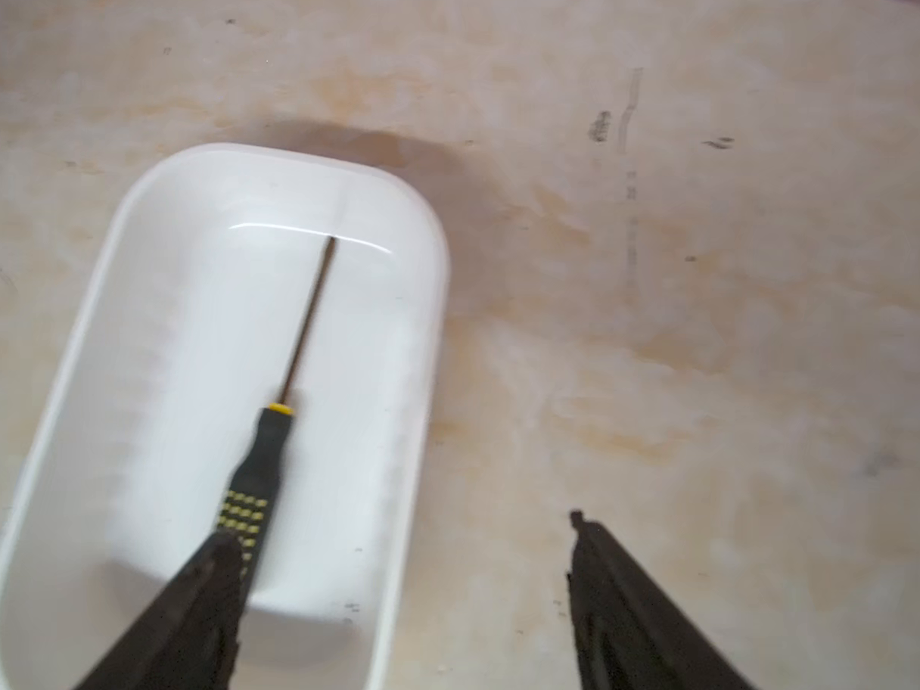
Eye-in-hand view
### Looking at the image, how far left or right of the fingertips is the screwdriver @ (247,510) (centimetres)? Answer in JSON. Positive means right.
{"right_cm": -7.6}

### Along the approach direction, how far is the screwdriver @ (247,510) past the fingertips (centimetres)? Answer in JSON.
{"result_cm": 12.2}

